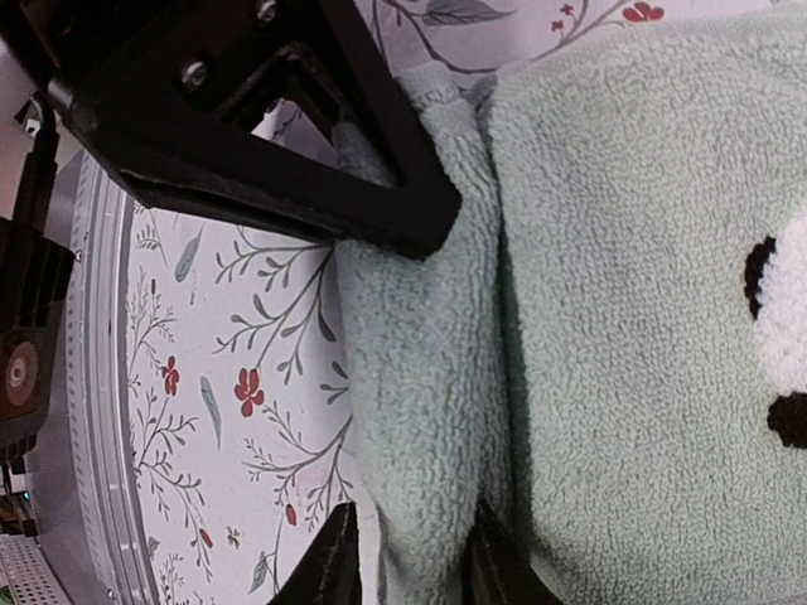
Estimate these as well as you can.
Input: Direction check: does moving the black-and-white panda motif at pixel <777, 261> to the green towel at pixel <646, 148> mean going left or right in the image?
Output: left
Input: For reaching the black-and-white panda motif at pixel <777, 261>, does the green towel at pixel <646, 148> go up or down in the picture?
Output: down
